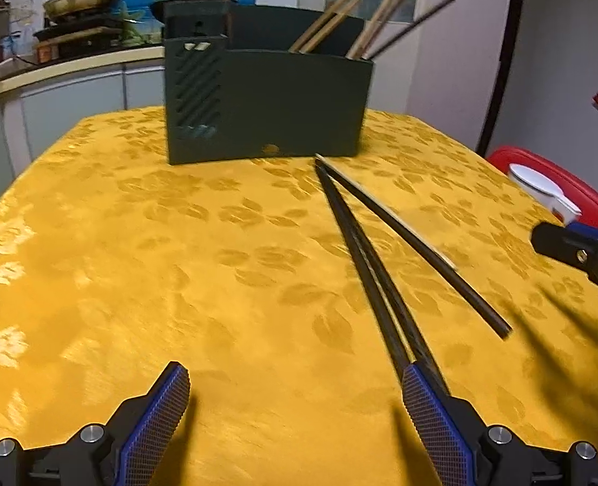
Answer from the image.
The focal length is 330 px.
Q: Estimate depth: pixel x=251, y=421. Reply in plain English.
A: It's about 11.7 cm away.
Q: please estimate depth for pixel x=433, y=78
Reply in plain English.
A: That's 79.4 cm.
Q: depth of pixel x=364, y=181
Reply in plain English.
A: Roughly 32.0 cm.
Q: What depth would a depth sensor at the camera report for pixel x=499, y=461? Reply in plain English.
A: Maybe 5.7 cm.
Q: Distance of pixel x=360, y=435 from the lens? Reply in plain English.
A: Around 11.7 cm.
